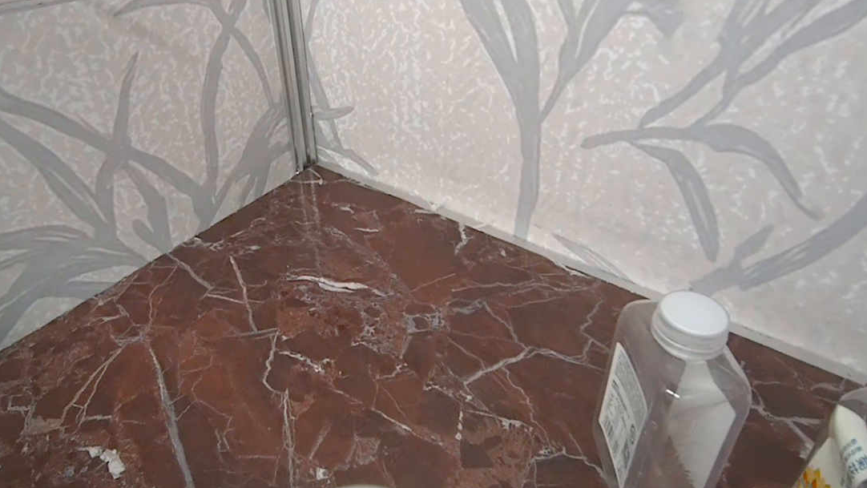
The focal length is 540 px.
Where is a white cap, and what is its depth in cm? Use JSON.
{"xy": [689, 326], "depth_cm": 33.0}
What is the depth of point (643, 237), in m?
0.603
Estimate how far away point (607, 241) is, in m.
0.632
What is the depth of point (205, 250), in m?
0.710
